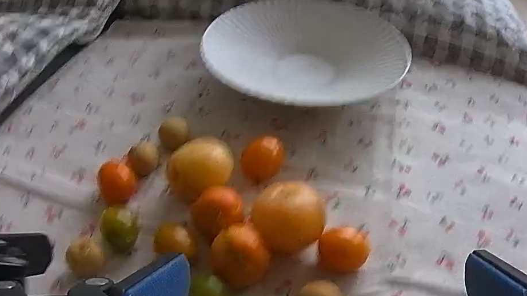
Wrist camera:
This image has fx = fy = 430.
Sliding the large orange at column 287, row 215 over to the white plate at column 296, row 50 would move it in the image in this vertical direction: up.
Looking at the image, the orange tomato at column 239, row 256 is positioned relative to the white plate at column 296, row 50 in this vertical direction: down.
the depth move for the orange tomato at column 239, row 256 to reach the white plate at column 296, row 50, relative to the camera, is farther
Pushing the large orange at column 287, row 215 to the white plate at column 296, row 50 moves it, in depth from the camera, farther
